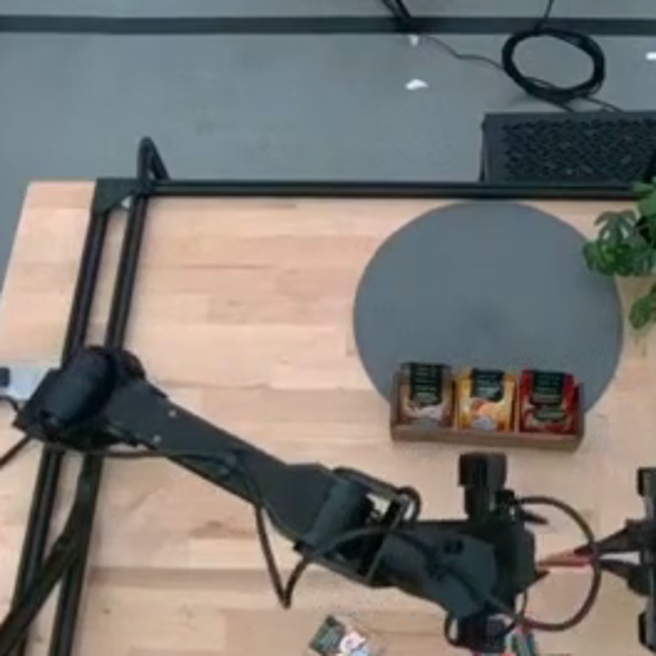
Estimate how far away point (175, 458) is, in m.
0.636
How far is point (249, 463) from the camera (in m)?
0.648
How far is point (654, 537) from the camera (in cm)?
78.4
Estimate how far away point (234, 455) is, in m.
0.647
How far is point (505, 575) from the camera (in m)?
0.660
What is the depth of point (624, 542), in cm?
78.7
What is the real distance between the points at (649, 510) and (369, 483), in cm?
32.2
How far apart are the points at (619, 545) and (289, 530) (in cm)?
34.6
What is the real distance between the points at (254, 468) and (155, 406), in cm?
9.6
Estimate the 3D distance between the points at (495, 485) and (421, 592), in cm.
15.3
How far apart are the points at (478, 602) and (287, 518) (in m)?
0.211
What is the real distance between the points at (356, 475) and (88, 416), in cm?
24.2
